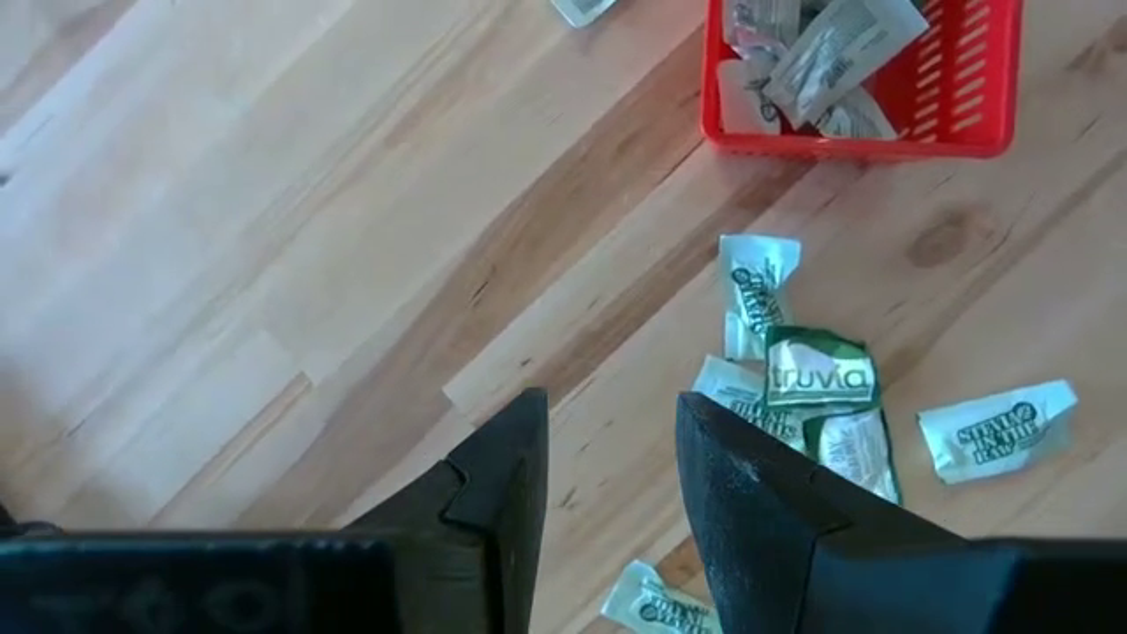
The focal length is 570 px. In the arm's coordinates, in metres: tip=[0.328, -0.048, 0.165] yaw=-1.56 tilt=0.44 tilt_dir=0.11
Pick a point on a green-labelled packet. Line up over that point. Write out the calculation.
Green-labelled packet: pixel (819, 363)
Spot straight below the gripper: (607, 391)
Offset right in the image: about 0.097 m
Offset up in the image: about 0.012 m
Image right, in the arm's axes = (cos(yaw), sin(yaw)) = (cos(-1.56), sin(-1.56)) = (0.011, -1.000)
Image up, in the arm's axes = (-sin(yaw), cos(yaw)) = (1.000, 0.011)
Move = offset right * image right + offset up * image up = 0.097 * (0.011, -1.000) + 0.012 * (1.000, 0.011) = (0.013, -0.097) m
New position = tip + move = (0.328, -0.048) + (0.013, -0.097) = (0.341, -0.145) m
Length of the move = sqrt(0.013^2 + (-0.097)^2) = 0.098 m
Lined up before moving (within 0.02 m)? 0.098 >= 0.02, so no
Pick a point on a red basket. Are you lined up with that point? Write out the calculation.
Red basket: pixel (944, 88)
Spot straight below the gripper: (607, 391)
Offset right in the image: about 0.146 m
Offset up in the image: about 0.129 m
Image right, in the arm's axes = (cos(yaw), sin(yaw)) = (cos(-1.56), sin(-1.56)) = (0.011, -1.000)
Image up, in the arm's axes = (-sin(yaw), cos(yaw)) = (1.000, 0.011)
Move = offset right * image right + offset up * image up = 0.146 * (0.011, -1.000) + 0.129 * (1.000, 0.011) = (0.131, -0.145) m
New position = tip + move = (0.328, -0.048) + (0.131, -0.145) = (0.459, -0.193) m
Length of the move = sqrt(0.131^2 + (-0.145)^2) = 0.195 m
Lined up (within 0.02 m)? 0.195 >= 0.02, so no
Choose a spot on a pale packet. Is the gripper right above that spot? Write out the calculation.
Pale packet: pixel (863, 29)
Spot straight below the gripper: (607, 391)
Offset right in the image: about 0.107 m
Offset up in the image: about 0.149 m
Image right, in the arm's axes = (cos(yaw), sin(yaw)) = (cos(-1.56), sin(-1.56)) = (0.011, -1.000)
Image up, in the arm's axes = (-sin(yaw), cos(yaw)) = (1.000, 0.011)
Move = offset right * image right + offset up * image up = 0.107 * (0.011, -1.000) + 0.149 * (1.000, 0.011) = (0.150, -0.105) m
New position = tip + move = (0.328, -0.048) + (0.150, -0.105) = (0.478, -0.153) m
Length of the move = sqrt(0.150^2 + (-0.105)^2) = 0.183 m
Lined up (within 0.02 m)? 0.183 >= 0.02, so no
